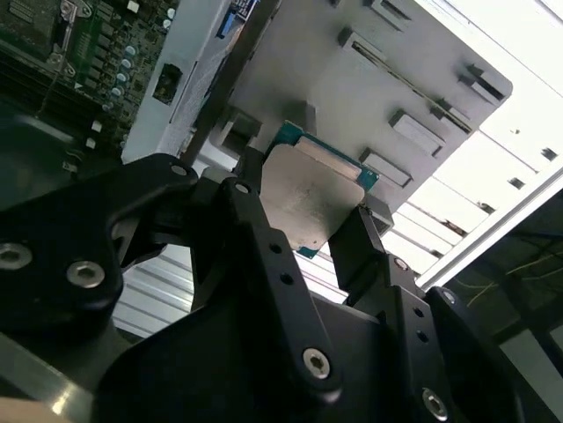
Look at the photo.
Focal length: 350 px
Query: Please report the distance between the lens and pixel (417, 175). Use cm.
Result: 37 cm
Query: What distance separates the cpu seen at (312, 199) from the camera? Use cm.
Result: 14 cm
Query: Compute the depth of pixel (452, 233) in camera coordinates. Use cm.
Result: 42 cm
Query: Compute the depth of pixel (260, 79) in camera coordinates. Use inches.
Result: 13 in
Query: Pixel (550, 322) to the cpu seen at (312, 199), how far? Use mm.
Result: 1554 mm
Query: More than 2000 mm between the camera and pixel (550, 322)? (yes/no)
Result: no
